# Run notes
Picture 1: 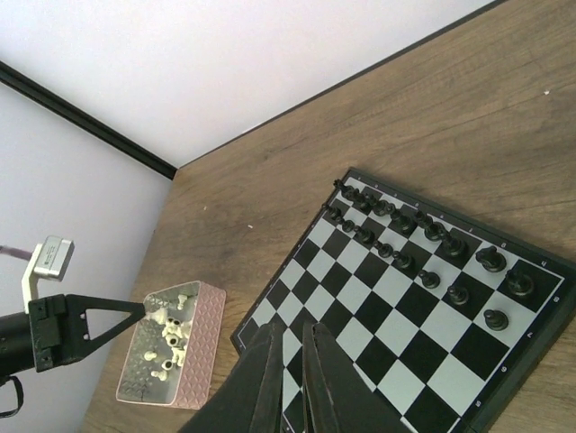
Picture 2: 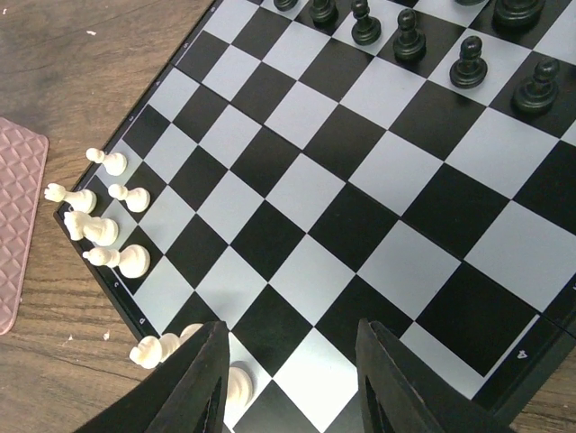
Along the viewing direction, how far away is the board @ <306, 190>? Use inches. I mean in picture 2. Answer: roughly 7.2 inches
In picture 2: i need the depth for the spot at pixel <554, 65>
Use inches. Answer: roughly 5.1 inches
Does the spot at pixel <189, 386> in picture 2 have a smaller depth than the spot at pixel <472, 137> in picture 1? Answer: yep
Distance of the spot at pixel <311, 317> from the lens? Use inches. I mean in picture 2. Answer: roughly 6.5 inches
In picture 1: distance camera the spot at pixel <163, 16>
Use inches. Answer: roughly 22.6 inches
